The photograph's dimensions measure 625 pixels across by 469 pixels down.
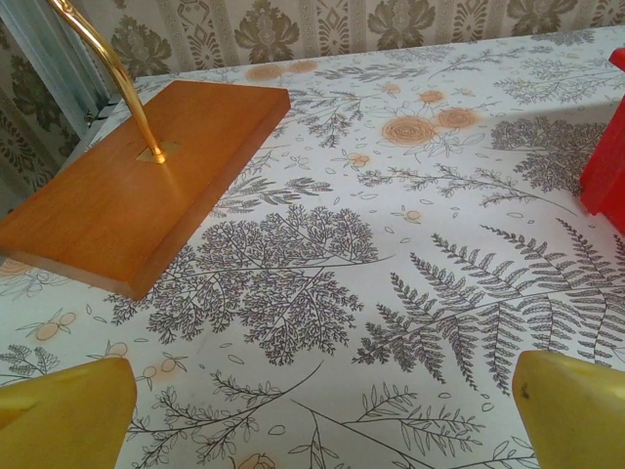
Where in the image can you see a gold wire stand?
[116,68]

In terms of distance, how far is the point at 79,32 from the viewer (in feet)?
0.731

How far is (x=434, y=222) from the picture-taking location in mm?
228

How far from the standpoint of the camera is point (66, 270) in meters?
0.222

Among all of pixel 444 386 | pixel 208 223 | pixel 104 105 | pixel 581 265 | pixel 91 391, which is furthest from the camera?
pixel 104 105

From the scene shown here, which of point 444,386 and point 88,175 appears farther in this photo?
point 88,175

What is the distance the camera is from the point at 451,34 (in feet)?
1.322

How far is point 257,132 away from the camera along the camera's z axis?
29.6cm

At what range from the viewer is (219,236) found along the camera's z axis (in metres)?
0.240

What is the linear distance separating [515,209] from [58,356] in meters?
0.266

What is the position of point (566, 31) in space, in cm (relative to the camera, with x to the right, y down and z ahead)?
(26.6, -21.5, 39.9)

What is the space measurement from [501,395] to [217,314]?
0.456ft

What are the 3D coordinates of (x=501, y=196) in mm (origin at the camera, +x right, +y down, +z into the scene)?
(116, -24, 236)

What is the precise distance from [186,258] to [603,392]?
0.209 meters

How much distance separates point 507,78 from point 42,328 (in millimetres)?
393

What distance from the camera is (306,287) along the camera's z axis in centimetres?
20.6

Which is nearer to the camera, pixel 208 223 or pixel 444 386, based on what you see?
pixel 444 386

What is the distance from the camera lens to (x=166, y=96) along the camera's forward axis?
342mm

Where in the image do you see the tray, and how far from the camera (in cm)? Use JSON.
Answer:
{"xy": [605, 166], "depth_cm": 19.8}
